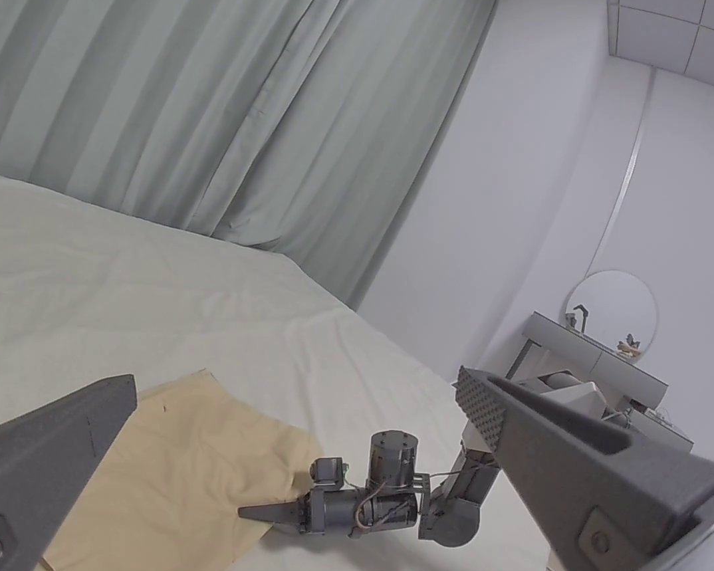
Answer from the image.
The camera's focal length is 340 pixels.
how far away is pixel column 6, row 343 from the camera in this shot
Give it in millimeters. 321 mm
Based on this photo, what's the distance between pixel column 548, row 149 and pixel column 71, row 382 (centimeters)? 248.3 cm
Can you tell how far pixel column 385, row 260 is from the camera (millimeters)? 2419 mm
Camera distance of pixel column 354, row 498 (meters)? 0.395 m
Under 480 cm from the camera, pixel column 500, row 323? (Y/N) Y
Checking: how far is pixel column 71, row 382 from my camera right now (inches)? 14.3 in
